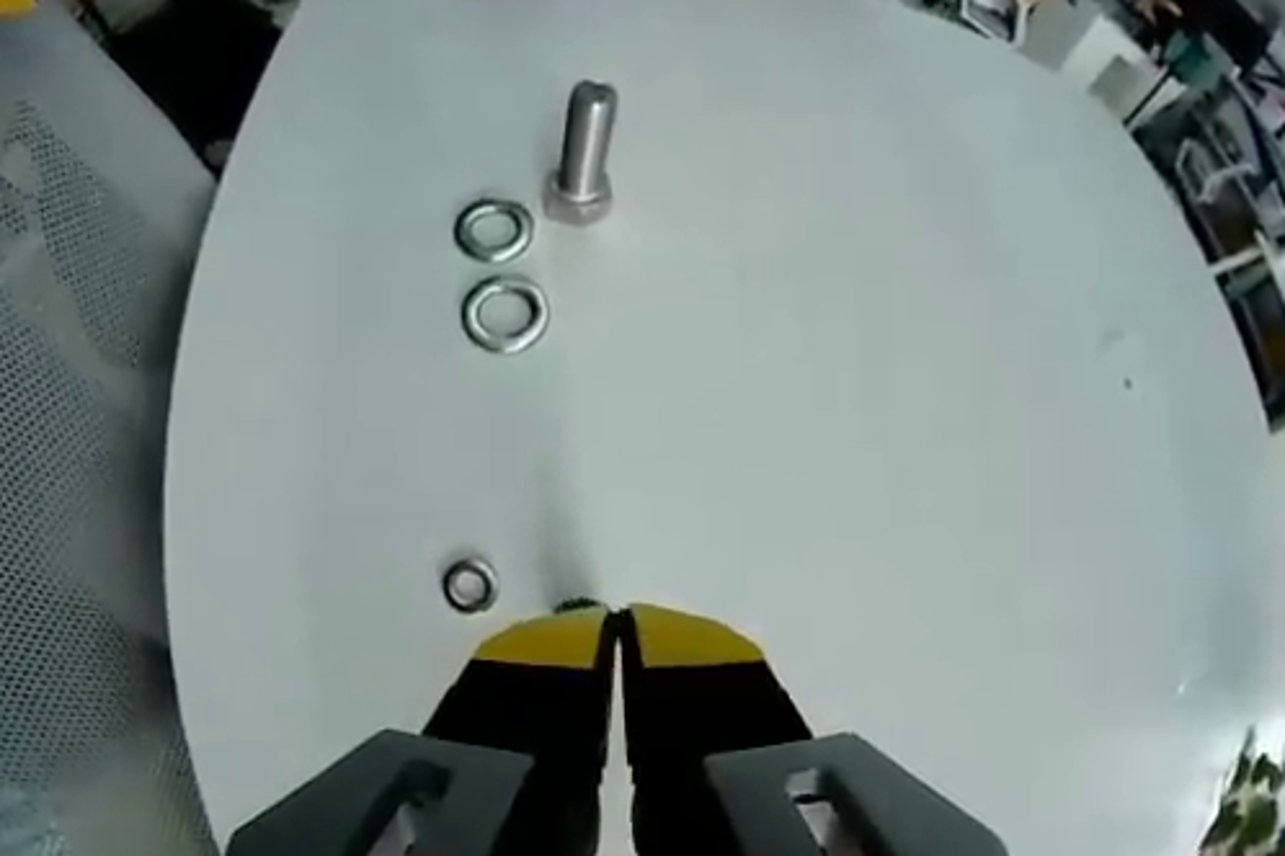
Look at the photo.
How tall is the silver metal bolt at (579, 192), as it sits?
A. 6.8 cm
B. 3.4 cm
A
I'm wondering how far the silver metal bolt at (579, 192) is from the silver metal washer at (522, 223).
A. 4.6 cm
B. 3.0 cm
B
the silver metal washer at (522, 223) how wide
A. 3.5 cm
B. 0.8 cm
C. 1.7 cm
A
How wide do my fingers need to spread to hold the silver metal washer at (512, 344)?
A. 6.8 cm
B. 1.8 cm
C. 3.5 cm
C
